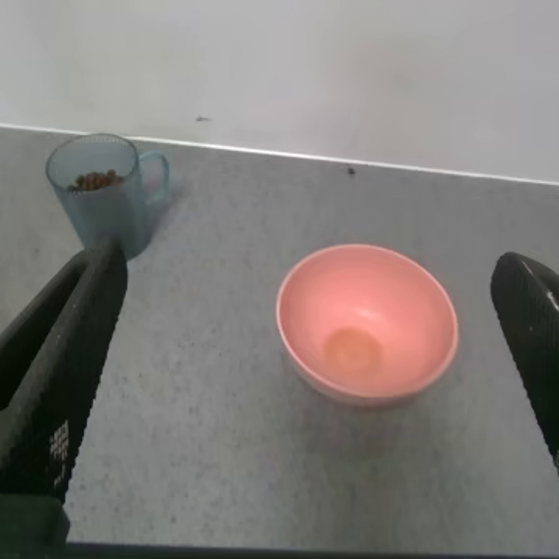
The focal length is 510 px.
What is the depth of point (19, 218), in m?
0.572
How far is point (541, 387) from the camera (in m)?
0.102
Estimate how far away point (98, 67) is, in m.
0.589
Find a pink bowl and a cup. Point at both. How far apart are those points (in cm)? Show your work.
Pink bowl: pixel (367, 320), depth ~ 47.5 cm
Cup: pixel (111, 210), depth ~ 46.8 cm
Gap across the image ~ 26.0 cm
Depth gap = 47.5 - 46.8 = 0.7 cm
Total distance = sqrt(gap across the image**2 + depth gap**2) = sqrt(26.0**2 + 0.7**2) = 26.0 cm
